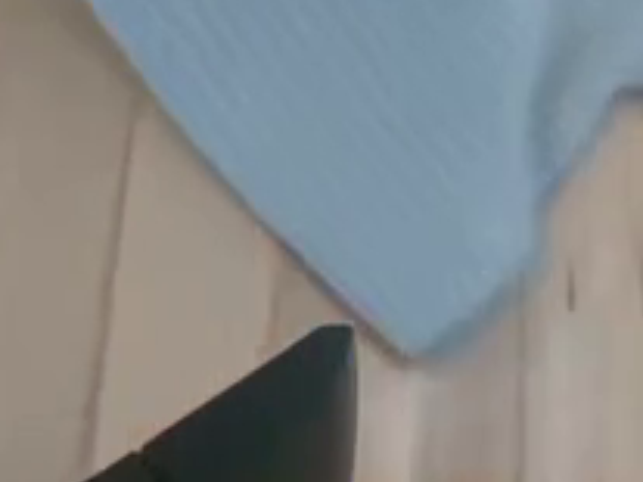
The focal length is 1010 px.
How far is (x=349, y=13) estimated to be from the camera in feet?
1.03

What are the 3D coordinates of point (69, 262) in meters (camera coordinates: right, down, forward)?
(-0.069, 0.006, 0.293)

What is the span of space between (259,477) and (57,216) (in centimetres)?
23.4

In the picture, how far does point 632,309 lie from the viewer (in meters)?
0.32

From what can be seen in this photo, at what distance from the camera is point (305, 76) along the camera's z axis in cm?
31.3

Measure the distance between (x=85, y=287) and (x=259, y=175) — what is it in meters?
0.06

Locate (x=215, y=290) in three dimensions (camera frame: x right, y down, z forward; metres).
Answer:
(-0.029, 0.014, 0.298)

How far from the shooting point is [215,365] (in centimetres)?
29.3

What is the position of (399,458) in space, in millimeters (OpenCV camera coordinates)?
(24, 63, 295)

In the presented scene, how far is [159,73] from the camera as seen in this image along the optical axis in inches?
11.97

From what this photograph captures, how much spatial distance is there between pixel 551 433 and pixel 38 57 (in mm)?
189

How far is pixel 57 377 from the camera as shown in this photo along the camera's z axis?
0.29m

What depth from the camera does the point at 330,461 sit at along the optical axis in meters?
0.09

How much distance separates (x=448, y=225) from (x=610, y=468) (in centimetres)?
9.0

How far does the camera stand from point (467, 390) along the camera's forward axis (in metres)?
0.30

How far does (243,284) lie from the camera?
299mm
